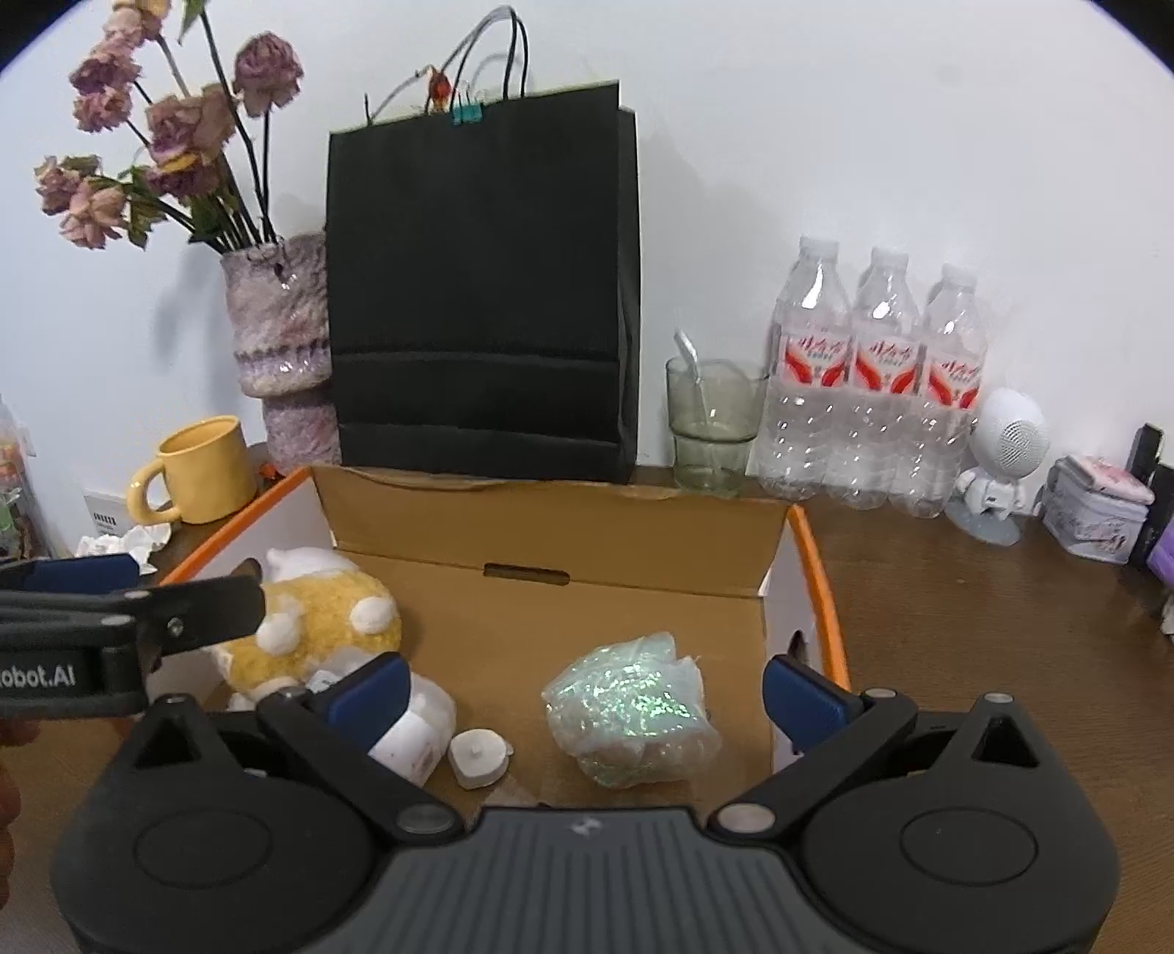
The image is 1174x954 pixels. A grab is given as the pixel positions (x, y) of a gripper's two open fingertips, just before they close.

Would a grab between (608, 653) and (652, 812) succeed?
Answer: Yes

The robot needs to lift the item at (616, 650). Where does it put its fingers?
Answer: [[523, 717], [732, 731]]

